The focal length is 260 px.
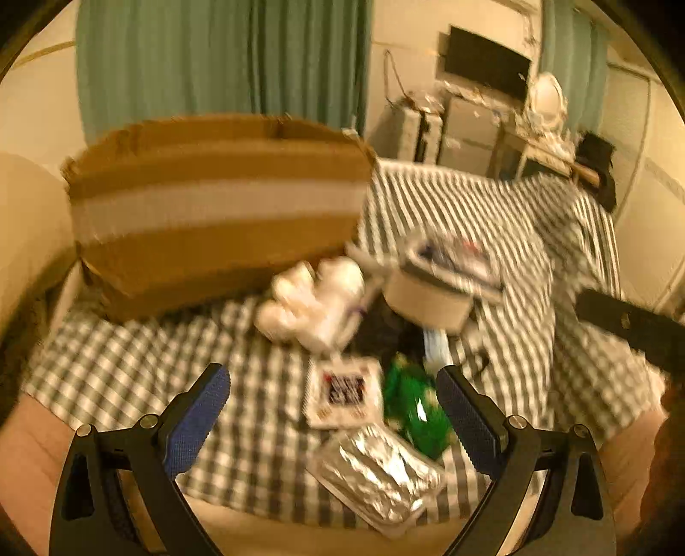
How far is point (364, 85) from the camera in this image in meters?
1.508

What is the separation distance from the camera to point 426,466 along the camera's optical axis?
15.7cm

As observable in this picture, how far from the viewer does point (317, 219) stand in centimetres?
23.4

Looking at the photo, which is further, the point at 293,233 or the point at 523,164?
the point at 523,164

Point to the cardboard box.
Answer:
[213, 205]

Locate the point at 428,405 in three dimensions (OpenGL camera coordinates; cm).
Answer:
(7.3, -8.7, -17.8)

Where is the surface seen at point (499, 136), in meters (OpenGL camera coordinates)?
(1.241, 1.158, -1.419)

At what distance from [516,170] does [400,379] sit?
6.502 ft

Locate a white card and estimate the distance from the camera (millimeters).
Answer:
(342,391), 203 millimeters

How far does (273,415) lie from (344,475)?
75mm

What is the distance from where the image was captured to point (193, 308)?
257 millimetres

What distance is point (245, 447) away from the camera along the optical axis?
171 mm

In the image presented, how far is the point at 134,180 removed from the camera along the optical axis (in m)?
0.113

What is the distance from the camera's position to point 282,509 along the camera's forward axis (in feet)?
0.453

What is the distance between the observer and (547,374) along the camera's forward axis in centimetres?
21.1

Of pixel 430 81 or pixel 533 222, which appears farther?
pixel 430 81

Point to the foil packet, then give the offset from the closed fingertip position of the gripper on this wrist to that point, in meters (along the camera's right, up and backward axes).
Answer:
[377,475], offset (0.032, -0.099, -0.025)

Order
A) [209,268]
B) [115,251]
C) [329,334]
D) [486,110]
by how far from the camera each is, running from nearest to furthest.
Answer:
[115,251] < [209,268] < [329,334] < [486,110]

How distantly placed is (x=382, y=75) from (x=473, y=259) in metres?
1.969

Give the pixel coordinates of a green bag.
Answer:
(413,400)

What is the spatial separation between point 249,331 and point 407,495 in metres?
0.200
